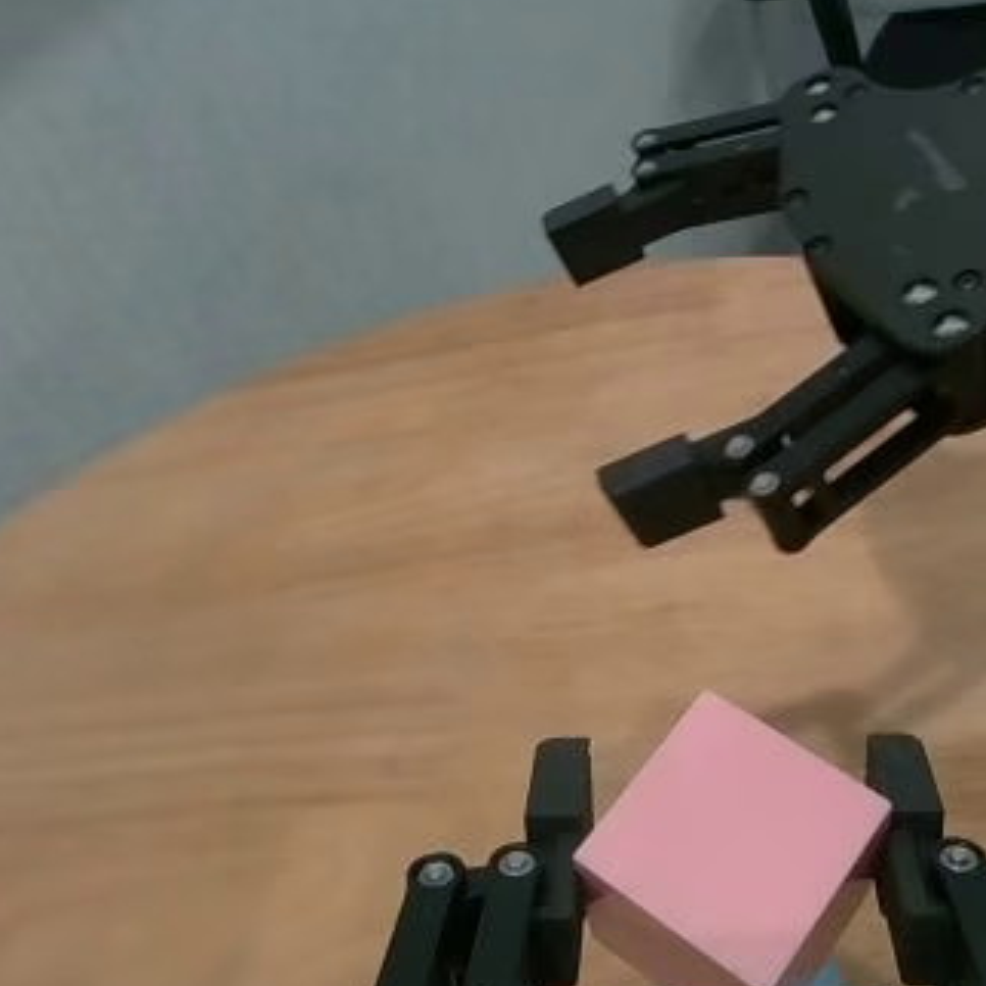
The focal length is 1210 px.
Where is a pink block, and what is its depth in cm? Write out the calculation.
Pixel: (724, 861)
Opposite edges: (653, 978), (804, 751)
Apparent span = √((804 - 653)² + (978 - 751)²) = 273 px
Real span ≈ 3.7 cm
Depth = focal length · real span / apparent span = 1210 · 3.7 / 273 = 16.4 cm
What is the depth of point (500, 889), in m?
0.148
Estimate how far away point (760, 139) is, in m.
0.262
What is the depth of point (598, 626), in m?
0.347
